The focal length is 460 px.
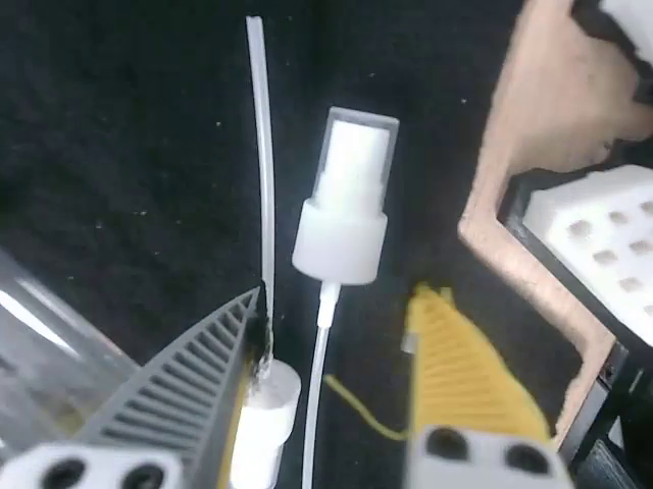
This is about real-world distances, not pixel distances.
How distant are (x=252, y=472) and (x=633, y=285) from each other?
0.383ft

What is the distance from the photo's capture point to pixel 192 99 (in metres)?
0.12

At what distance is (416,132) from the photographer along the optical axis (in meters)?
0.13

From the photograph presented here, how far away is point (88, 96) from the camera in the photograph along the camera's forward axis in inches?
4.94

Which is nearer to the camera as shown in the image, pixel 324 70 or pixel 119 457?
pixel 119 457

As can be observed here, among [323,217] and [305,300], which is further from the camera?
[305,300]

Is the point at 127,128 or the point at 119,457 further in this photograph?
the point at 127,128

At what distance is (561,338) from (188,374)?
11.5 cm

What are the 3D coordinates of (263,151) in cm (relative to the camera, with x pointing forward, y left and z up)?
(12.9, 1.4, 2.4)

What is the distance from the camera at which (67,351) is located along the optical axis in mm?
151

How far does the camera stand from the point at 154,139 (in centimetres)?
12.9

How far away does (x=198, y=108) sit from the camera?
126 mm

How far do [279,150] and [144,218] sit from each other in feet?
0.15

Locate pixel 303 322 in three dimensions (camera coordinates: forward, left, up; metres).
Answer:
(0.147, 0.004, -0.027)

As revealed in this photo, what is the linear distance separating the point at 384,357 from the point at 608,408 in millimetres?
76

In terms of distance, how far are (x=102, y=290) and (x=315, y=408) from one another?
0.257 ft

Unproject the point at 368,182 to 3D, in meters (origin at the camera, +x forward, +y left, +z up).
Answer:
(0.115, -0.013, 0.014)

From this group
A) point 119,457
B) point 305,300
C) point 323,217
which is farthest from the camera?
point 305,300

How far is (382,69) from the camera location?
0.12 m

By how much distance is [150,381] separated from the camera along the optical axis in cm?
9.3

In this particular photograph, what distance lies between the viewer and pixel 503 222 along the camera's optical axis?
13.3 cm

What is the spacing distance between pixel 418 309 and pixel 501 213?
0.04 metres

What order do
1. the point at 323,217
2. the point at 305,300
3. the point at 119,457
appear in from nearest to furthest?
the point at 119,457 → the point at 323,217 → the point at 305,300
